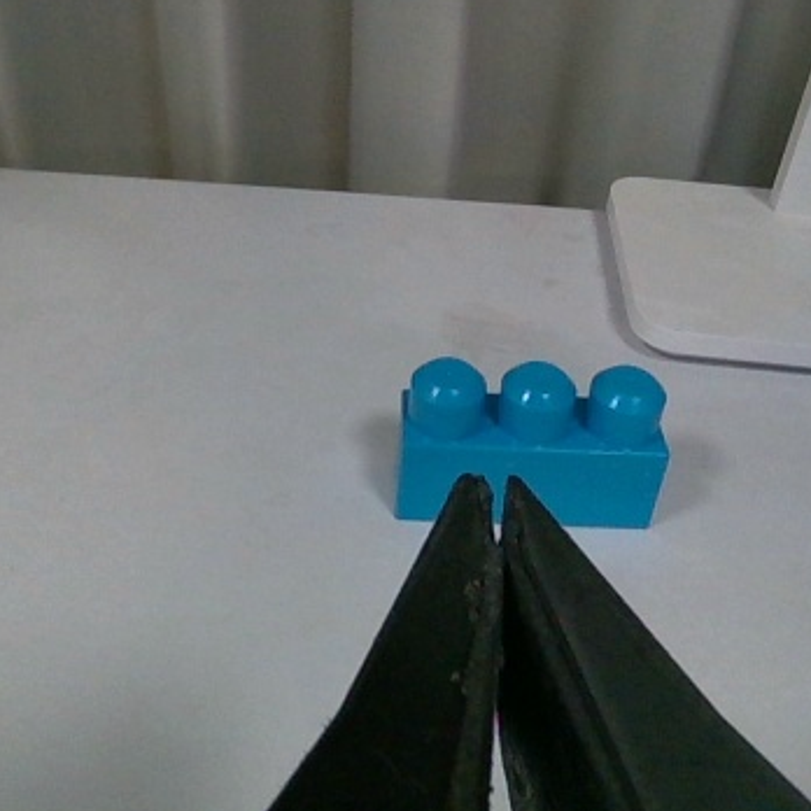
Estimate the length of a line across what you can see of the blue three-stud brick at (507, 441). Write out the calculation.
Physical size: about 9.7 cm
Edge pixels: (402, 437), (667, 448)
Size in the image = sqrt((667 - 402)^2 + (448 - 437)^2) = 265 px
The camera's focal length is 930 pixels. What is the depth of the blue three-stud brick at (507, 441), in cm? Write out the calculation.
Depth = focal length * physical size / size in the image = 930 * 9.7 / 265 = 34.0 cm
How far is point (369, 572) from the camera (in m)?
0.338
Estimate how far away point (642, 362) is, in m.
0.455
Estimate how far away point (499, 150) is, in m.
0.650
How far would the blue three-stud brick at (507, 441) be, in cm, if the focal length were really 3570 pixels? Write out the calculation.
Depth = focal length * physical size / size in the image = 3570 * 9.7 / 265 = 130.7 cm
